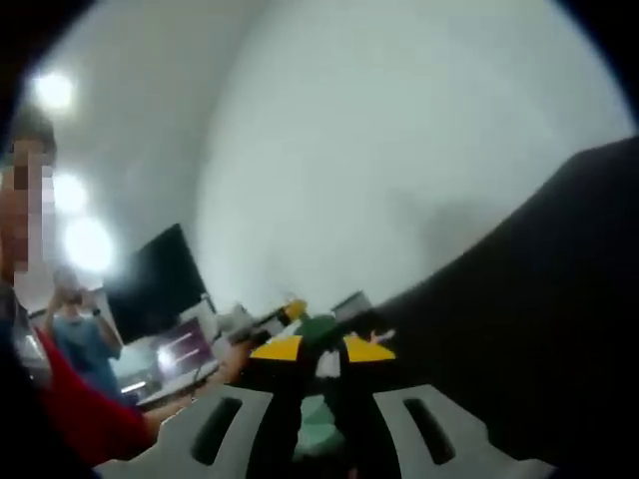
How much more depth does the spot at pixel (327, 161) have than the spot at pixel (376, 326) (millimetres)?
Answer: 278
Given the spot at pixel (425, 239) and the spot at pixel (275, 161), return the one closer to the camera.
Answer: spot at pixel (425, 239)
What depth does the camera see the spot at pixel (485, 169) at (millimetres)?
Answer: 393
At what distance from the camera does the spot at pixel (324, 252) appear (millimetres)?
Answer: 854
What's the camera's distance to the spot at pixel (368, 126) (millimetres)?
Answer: 577
